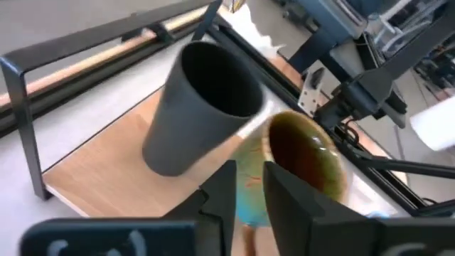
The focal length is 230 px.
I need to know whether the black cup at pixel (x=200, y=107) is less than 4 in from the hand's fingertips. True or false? true
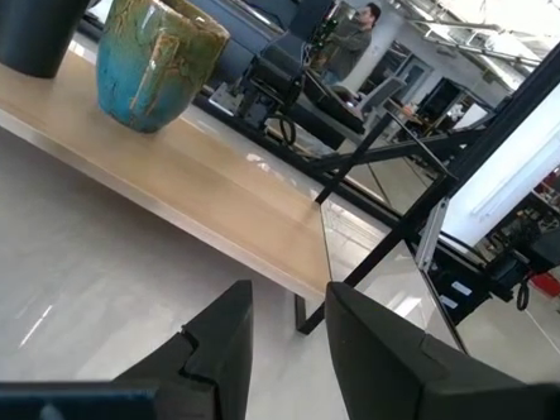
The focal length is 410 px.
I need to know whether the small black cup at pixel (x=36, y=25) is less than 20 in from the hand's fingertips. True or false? true
